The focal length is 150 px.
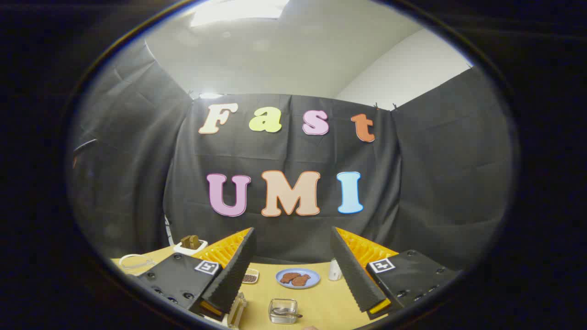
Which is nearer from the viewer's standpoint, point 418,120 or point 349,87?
point 418,120

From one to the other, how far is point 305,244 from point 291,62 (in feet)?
8.893

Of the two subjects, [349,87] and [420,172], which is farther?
[349,87]

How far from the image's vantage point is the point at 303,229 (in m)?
0.861

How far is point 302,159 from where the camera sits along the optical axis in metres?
0.997

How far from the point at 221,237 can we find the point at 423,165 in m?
1.453

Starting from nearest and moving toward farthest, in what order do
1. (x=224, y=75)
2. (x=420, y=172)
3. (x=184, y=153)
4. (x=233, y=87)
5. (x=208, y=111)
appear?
(x=420, y=172)
(x=184, y=153)
(x=208, y=111)
(x=224, y=75)
(x=233, y=87)

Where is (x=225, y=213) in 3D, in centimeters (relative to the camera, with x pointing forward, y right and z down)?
(85.9, -45.6, 31.1)

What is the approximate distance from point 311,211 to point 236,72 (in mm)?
2737

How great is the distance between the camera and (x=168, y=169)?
87.1cm

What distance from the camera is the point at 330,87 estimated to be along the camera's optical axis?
2.413 meters

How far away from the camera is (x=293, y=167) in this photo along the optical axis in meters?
0.976

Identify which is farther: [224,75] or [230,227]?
[224,75]

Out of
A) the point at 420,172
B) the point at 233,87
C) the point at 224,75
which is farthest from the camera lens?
the point at 233,87

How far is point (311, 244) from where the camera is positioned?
83.0cm

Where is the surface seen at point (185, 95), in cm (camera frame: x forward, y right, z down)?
(97.8, -108.1, -85.2)

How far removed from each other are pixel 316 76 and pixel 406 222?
8.920ft

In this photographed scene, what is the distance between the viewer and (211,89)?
222.8cm

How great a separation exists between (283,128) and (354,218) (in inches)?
34.18

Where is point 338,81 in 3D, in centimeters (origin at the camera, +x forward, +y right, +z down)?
(221.7, 77.1, -188.7)

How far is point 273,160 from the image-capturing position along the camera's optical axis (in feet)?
3.219

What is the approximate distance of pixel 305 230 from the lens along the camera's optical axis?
859mm

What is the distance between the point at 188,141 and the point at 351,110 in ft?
4.599
